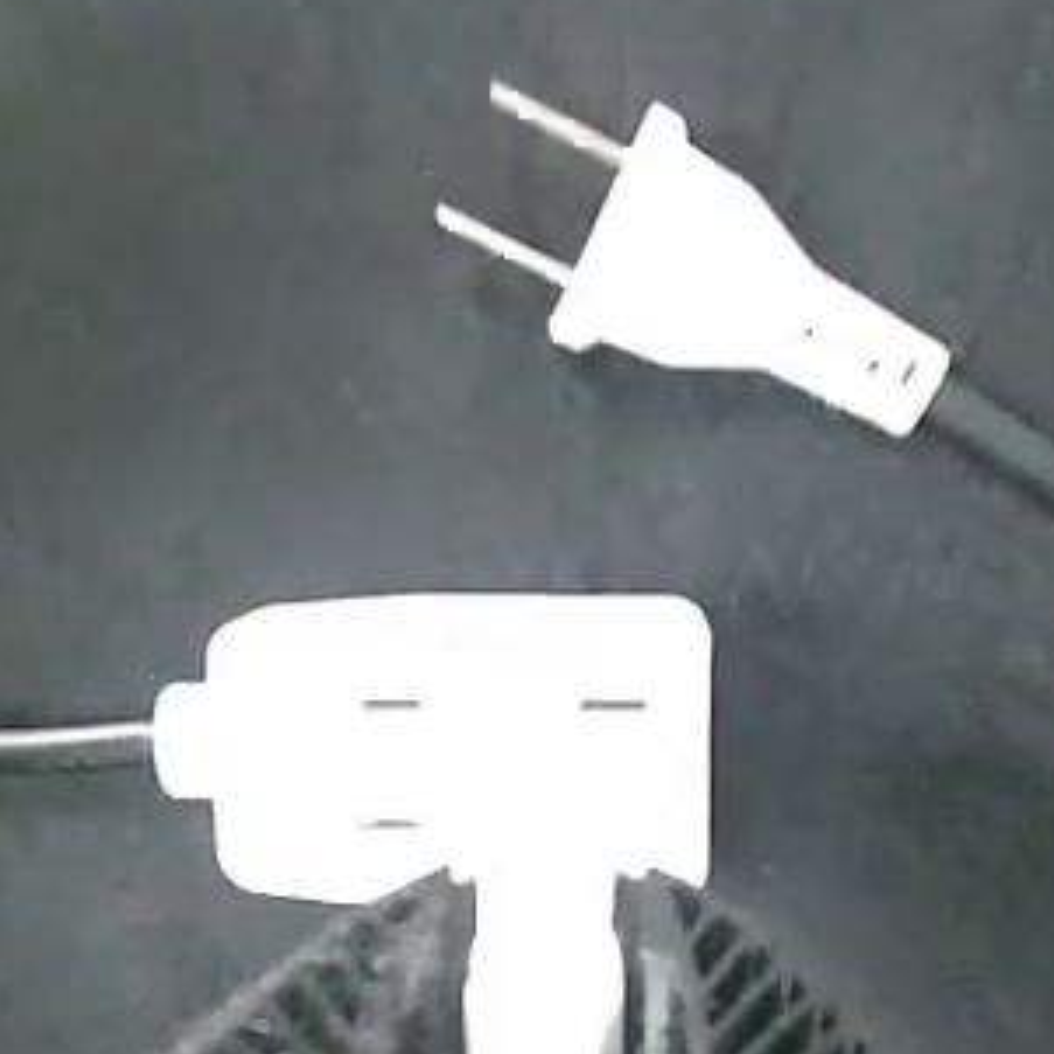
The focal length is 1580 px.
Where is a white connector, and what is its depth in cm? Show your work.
Position in the image: (695, 278)
Endpoints: (622, 348), (758, 193)
Size in pixels = √((758 − 622)² + (348 − 193)²) = 206 px
True size ≈ 2.0 cm
Depth = focal length × true size / size in pixels = 1580 × 2.0 / 206 = 15.3 cm
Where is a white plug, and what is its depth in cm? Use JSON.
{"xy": [512, 744], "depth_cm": 14.9}
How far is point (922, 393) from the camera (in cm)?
16.1
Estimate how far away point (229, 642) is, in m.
0.16
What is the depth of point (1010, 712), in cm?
17.0
